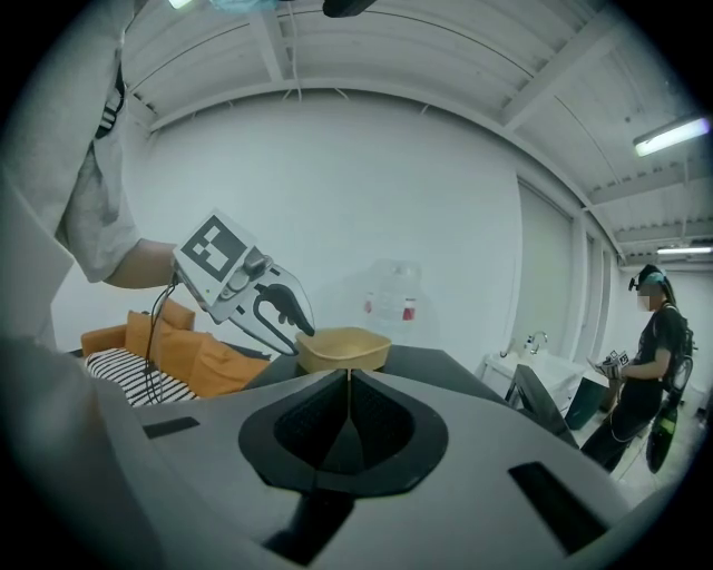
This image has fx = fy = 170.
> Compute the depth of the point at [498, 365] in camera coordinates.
Approx. 90.0 centimeters.
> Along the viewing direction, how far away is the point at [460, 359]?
Approx. 101.4 centimeters.
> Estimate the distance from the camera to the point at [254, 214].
Approx. 87.2 centimeters.
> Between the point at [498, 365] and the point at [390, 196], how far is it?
Approx. 134.9 centimeters.
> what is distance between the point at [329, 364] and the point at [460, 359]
Approx. 117.4 centimeters.
